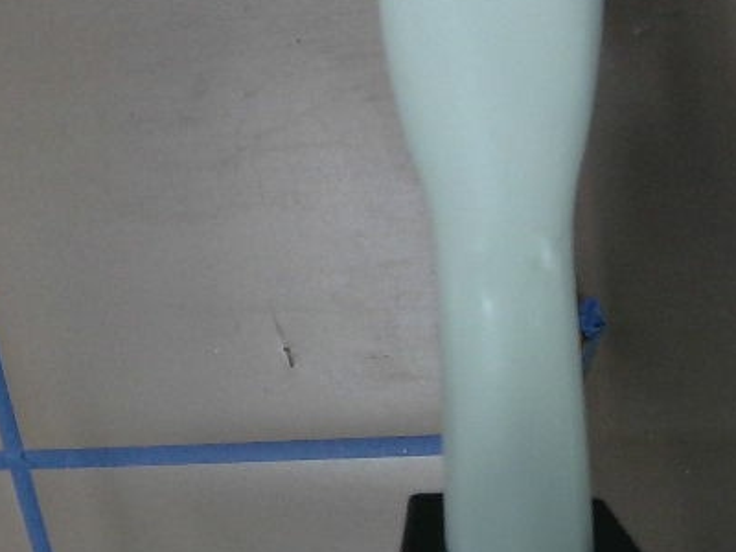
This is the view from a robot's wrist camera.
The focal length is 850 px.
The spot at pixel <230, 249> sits 14.3 inches from the camera.
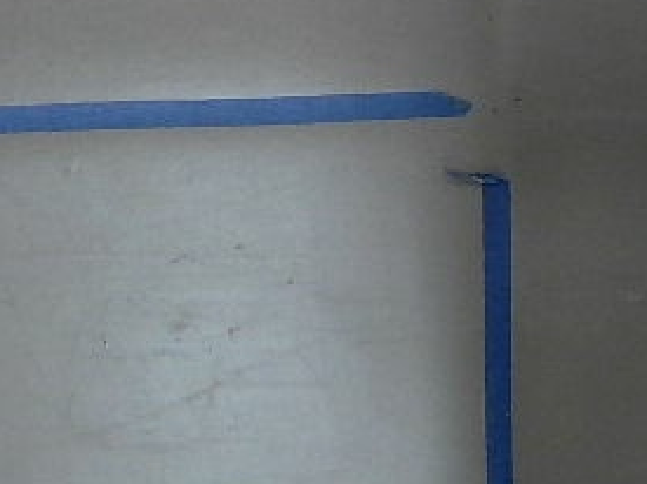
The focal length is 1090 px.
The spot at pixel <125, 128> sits 16.1 inches from the camera.
